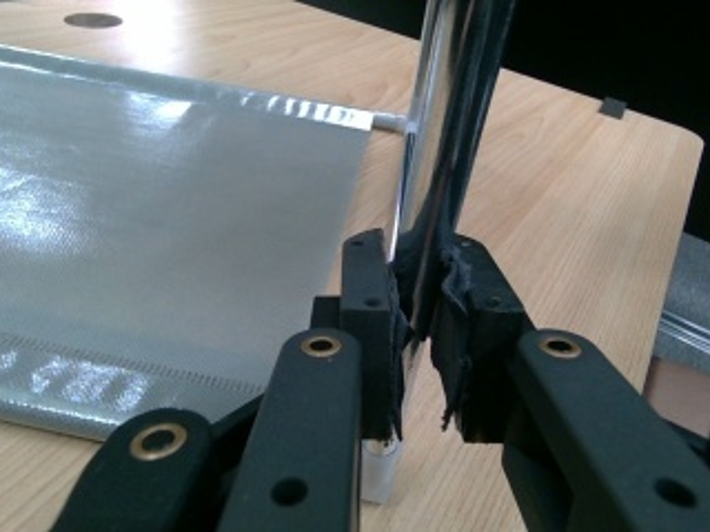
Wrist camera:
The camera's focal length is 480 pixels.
Along the viewing direction, how far away is point (x=697, y=291) (mm)?
=> 1369 mm
Please tell me the depth of point (x=218, y=408) as seen from the camera. Use mm.
=> 162 mm
Find the depth of point (x=358, y=320). Use mm.
=> 79 mm
From this vantage point, how far off is point (x=657, y=174) (mm)?
=> 350 mm
Tell me how far it is between point (x=1, y=357) and point (x=697, y=291). Use mm.
=> 1640 mm
